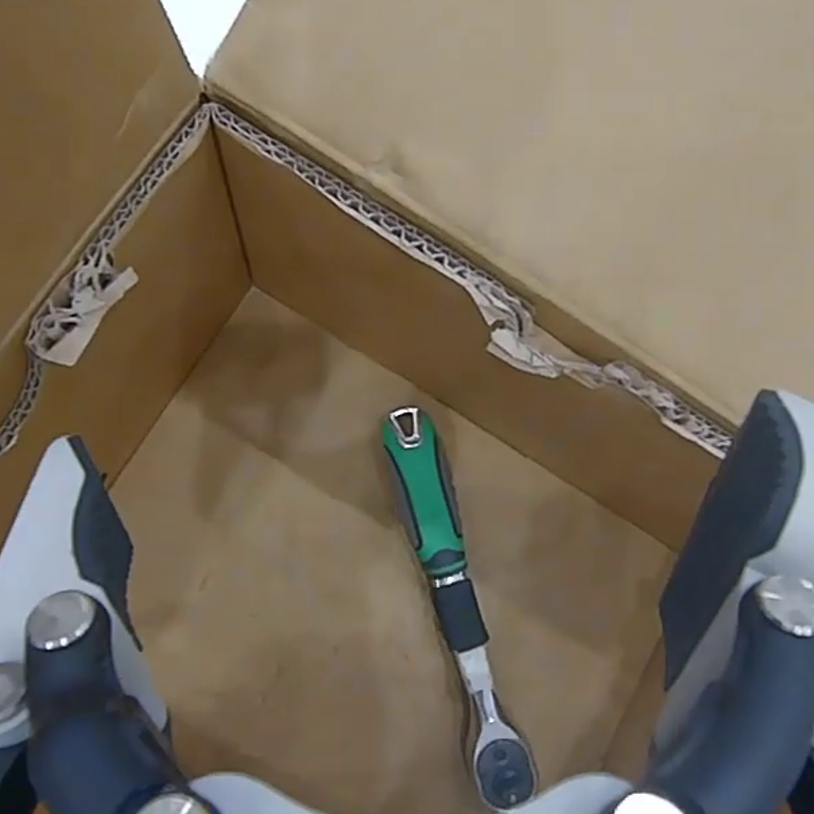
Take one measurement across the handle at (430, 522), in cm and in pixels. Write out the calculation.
True size: about 12.1 cm
Edge pixels: (403, 407), (461, 651)
Size in pixels = sqrt((461 - 403)^2 + (651 - 407)^2) = 251 px
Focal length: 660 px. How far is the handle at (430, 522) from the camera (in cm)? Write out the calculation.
Depth = focal length * true size / size in pixels = 660 * 12.1 / 251 = 31.8 cm
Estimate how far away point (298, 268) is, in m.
0.290
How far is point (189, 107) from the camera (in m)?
0.200
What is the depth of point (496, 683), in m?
0.335
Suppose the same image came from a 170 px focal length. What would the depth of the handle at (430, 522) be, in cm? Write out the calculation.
Depth = focal length * true size / size in pixels = 170 * 12.1 / 251 = 8.2 cm
